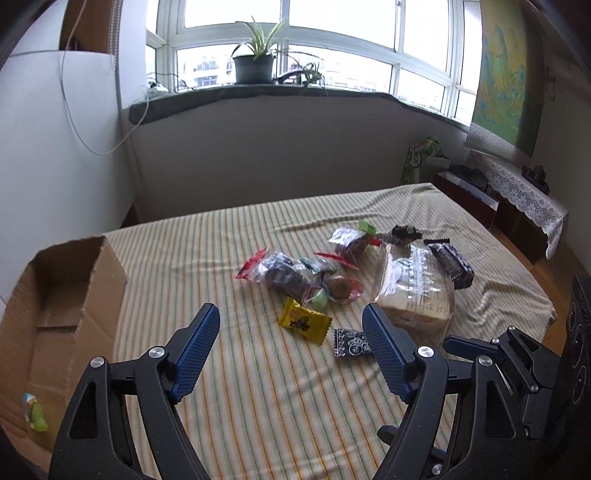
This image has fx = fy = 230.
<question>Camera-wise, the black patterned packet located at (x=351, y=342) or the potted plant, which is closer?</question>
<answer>black patterned packet</answer>
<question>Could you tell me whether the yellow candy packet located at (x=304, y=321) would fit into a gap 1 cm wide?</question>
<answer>no</answer>
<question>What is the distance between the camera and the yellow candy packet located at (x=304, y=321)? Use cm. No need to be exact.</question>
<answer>20</answer>
